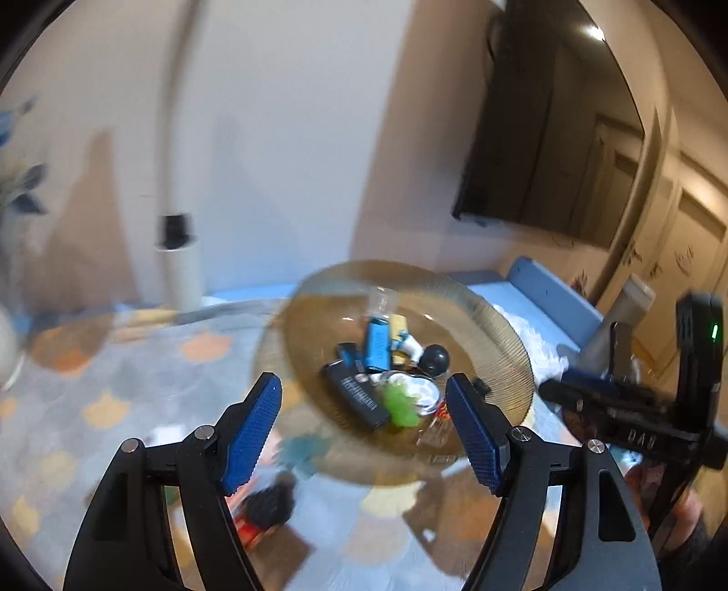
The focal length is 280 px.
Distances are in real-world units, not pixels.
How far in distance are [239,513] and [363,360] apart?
0.201 m

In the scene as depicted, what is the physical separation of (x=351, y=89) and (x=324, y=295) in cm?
26.6

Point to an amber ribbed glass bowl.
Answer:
[495,328]

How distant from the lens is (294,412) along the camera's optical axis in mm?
247

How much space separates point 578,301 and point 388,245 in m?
0.420

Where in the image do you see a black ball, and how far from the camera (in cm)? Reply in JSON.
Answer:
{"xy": [434, 358], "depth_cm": 29.8}

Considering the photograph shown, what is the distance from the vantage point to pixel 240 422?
77mm

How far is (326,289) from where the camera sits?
32.4 cm

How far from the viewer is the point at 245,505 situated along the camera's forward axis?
15.4 cm

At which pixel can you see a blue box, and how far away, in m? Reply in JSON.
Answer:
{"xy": [377, 345], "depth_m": 0.319}

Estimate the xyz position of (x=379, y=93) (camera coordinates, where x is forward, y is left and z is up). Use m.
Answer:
(0.295, -0.024, 0.279)

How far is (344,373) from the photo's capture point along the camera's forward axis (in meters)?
0.267

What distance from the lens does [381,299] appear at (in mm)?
356

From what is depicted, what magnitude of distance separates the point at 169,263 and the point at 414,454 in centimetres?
30.3

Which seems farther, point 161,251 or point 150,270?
point 150,270

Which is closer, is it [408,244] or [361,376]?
[361,376]

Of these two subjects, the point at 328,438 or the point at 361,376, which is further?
the point at 361,376

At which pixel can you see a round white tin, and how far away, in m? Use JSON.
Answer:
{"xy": [420, 387], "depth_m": 0.281}

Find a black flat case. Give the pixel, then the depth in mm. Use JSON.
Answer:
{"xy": [357, 398], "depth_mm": 247}

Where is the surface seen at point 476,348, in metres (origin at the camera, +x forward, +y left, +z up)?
(0.349, -0.154, -0.059)

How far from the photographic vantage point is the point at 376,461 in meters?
0.222

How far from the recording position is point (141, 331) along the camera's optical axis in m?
0.245
